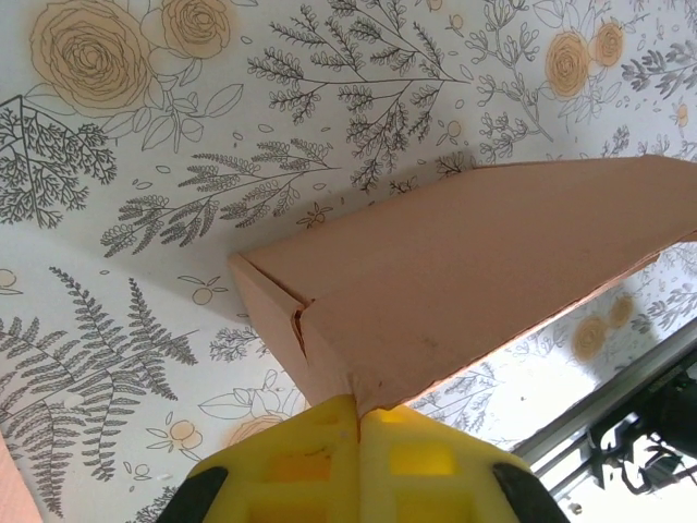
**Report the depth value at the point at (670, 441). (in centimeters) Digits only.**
38.4

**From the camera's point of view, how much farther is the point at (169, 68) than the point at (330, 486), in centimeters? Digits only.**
11.2

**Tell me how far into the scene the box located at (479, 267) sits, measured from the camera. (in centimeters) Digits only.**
12.3

